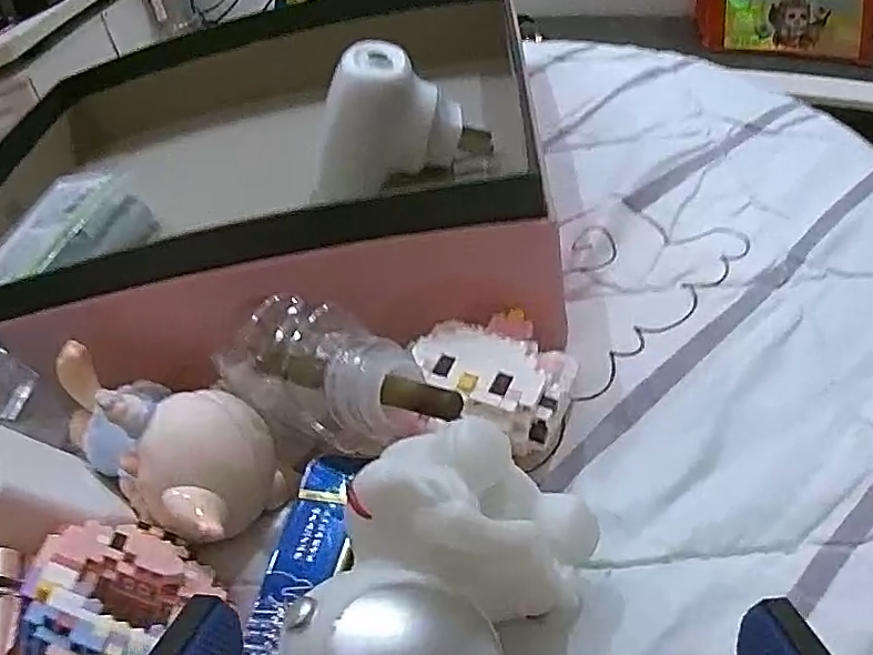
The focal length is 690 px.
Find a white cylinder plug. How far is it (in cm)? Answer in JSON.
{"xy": [377, 123], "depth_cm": 23.3}
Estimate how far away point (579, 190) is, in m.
0.250
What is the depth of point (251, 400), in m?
0.174
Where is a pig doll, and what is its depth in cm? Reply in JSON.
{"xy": [200, 462], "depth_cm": 15.9}
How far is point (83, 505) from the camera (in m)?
0.160
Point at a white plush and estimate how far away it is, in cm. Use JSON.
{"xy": [477, 517], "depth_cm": 12.2}
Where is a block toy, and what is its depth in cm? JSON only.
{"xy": [111, 606], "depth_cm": 13.4}
